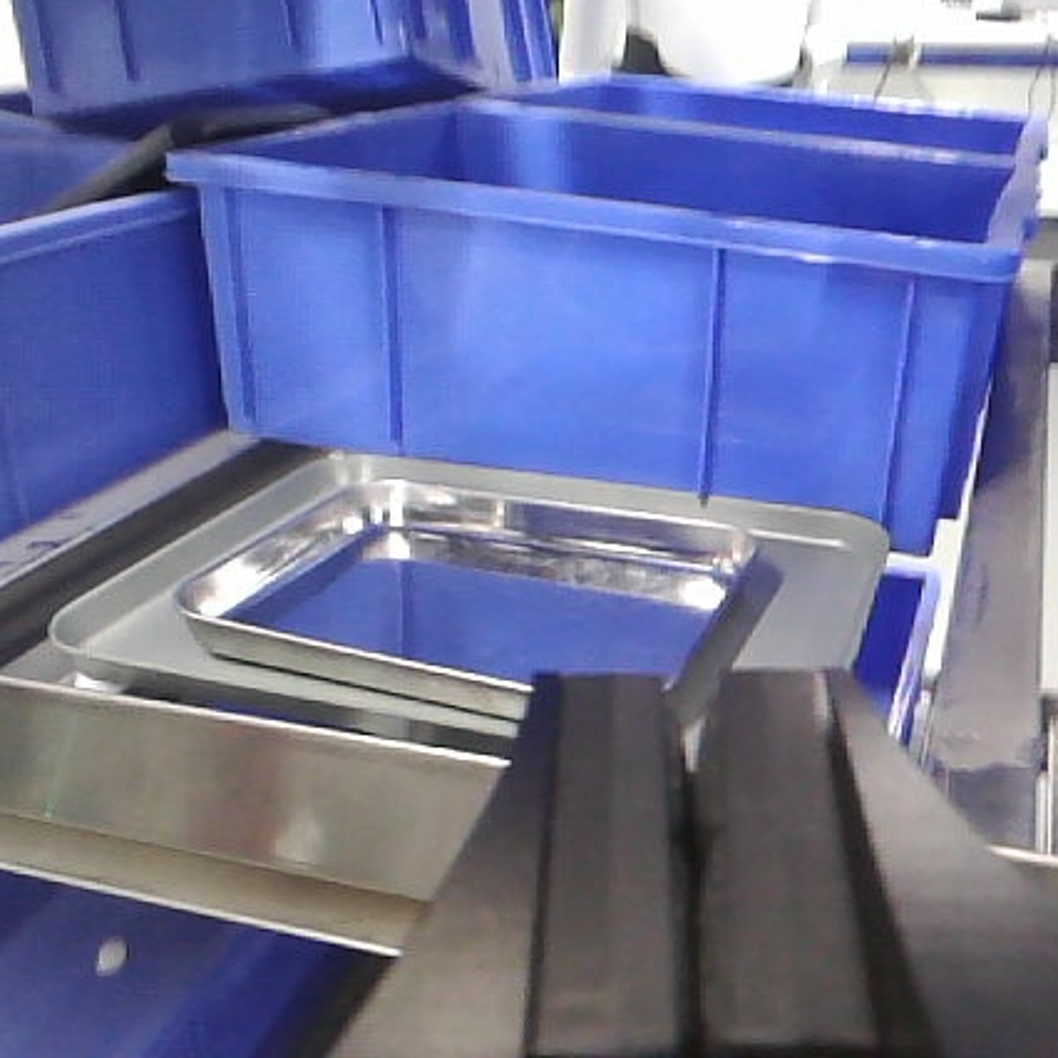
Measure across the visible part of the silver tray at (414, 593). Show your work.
True span ~ 23.5 cm
Endpoints: (211, 566), (706, 632)
Apparent span = sqrt((706 - 211)**2 + (632 - 566)**2) = 499 px
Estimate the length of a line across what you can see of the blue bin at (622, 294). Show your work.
True span ~ 44.0 cm
Endpoints: (206, 220), (989, 360)
Apparent span = sqrt((989 - 206)**2 + (360 - 220)**2) = 795 px
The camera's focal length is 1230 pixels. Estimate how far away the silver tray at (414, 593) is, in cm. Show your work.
Depth = focal length * true span / apparent span = 1230 * 23.5 / 499 = 57.9 cm
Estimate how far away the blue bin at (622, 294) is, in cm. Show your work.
Depth = focal length * true span / apparent span = 1230 * 44.0 / 795 = 68.1 cm
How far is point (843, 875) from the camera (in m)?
0.09
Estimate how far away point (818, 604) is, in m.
0.58
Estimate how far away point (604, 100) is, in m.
1.09
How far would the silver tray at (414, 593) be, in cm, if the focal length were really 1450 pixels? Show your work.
Depth = focal length * true span / apparent span = 1450 * 23.5 / 499 = 68.3 cm
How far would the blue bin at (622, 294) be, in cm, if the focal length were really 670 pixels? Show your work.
Depth = focal length * true span / apparent span = 670 * 44.0 / 795 = 37.1 cm
